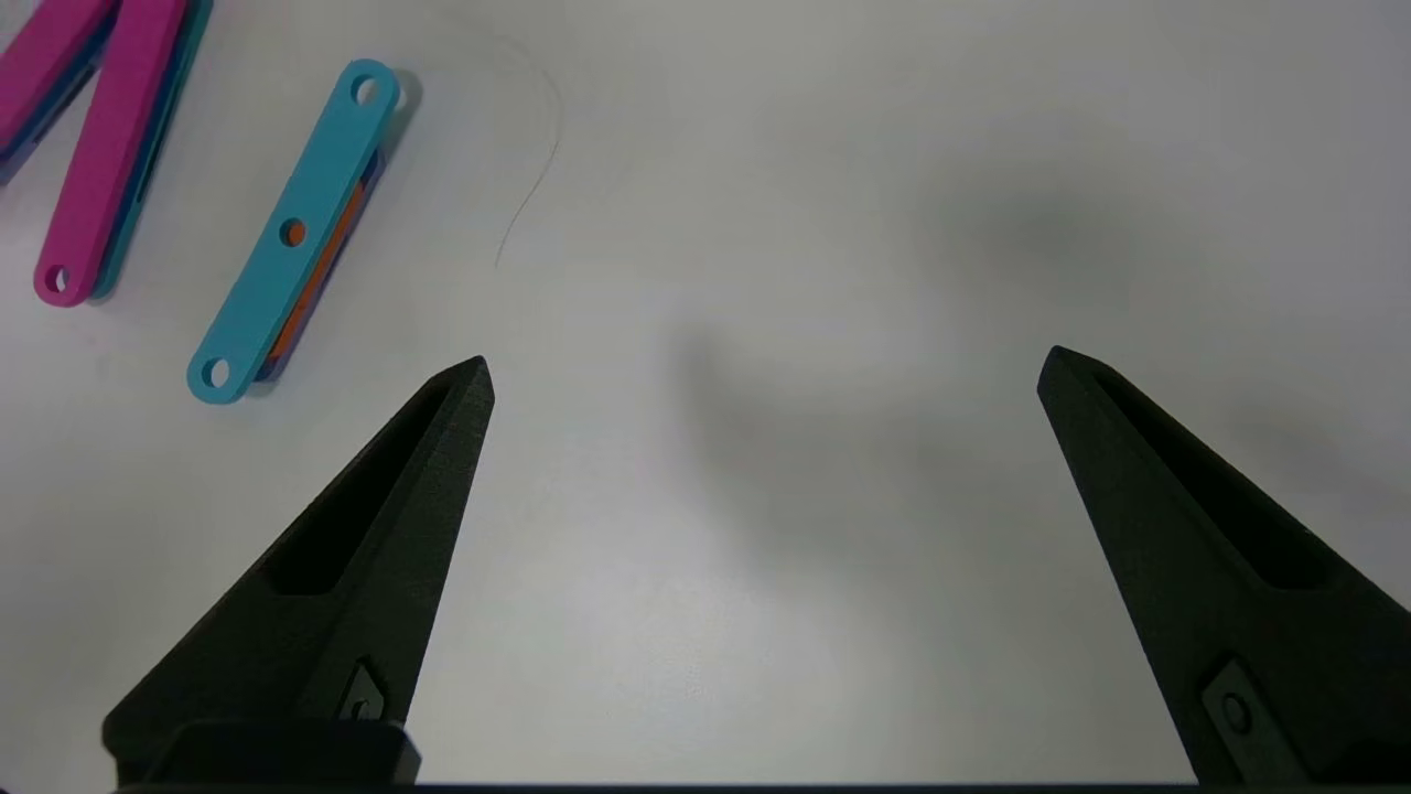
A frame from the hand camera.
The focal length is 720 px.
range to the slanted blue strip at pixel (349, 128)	22.1 cm
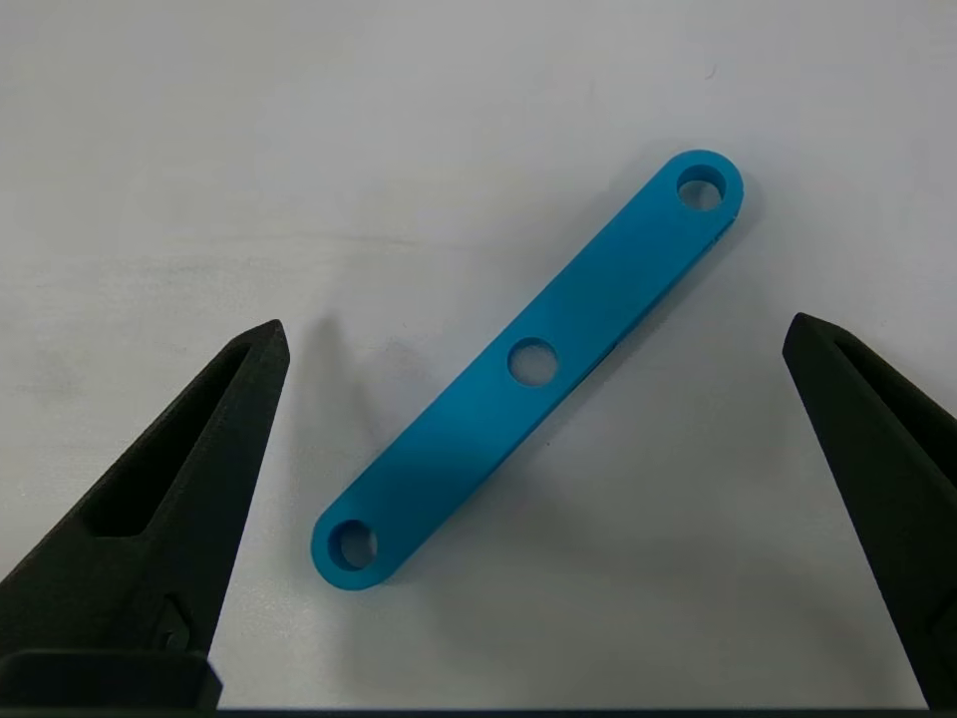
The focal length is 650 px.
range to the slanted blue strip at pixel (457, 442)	12.9 cm
